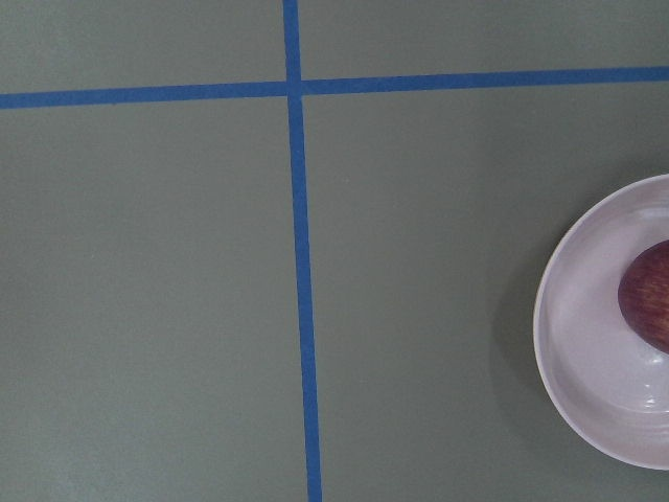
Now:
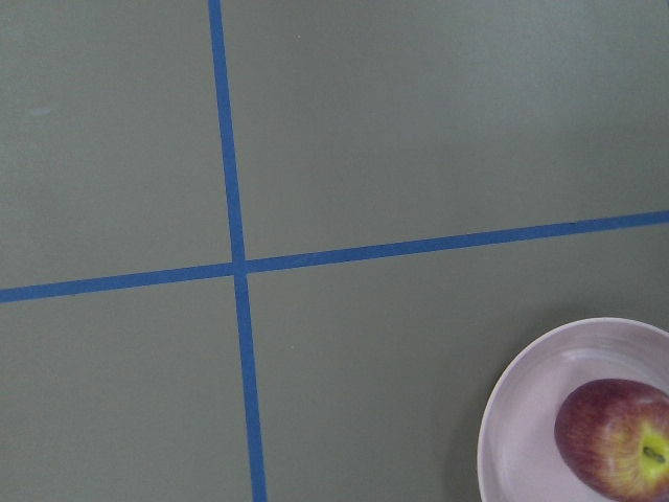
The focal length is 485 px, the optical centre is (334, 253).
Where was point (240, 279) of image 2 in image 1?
[295, 101]
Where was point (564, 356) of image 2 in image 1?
[641, 213]
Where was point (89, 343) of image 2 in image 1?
[132, 158]
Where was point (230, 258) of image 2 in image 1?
[284, 76]
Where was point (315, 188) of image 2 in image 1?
[385, 1]
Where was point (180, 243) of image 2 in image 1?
[230, 54]
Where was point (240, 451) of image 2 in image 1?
[287, 281]
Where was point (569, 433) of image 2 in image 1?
[640, 287]
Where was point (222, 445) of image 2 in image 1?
[269, 273]
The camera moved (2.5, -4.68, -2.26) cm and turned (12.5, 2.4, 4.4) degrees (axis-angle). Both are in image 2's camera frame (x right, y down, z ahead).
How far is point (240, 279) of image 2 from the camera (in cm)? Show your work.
In image 1: (295, 101)
Lens distortion: small
With the camera's turn undone = (295, 101) rotated by (-12.5, -2.4, -4.4) degrees = (269, 215)
Parallax in y = 215 - 279 = -64 px
Pixels from centre = 215 - 253 = -38 px
Depth = (focal length * move down - pixels from centre * move ahead) / parallax = (485 * (-4.68) - (-38) * (-2.26)) / (-64) = (-2269.8 - 85.88) / (-64) = -2355.68 / (-64) = 36.8 cm
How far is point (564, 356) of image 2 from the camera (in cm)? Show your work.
In image 1: (641, 213)
Lens distortion: small
With the camera's turn undone = (641, 213) rotated by (-12.5, -2.4, -4.4) degrees = (614, 297)
Parallax in y = 297 - 356 = -59 px
Pixels from centre = 297 - 253 = 44 px
Depth = (focal length * move down - pixels from centre * move ahead) / parallax = (485 * (-4.68) - 44 * (-2.26)) / (-59) = (-2269.8 - (-99.44)) / (-59) = -2170.36 / (-59) = 36.8 cm
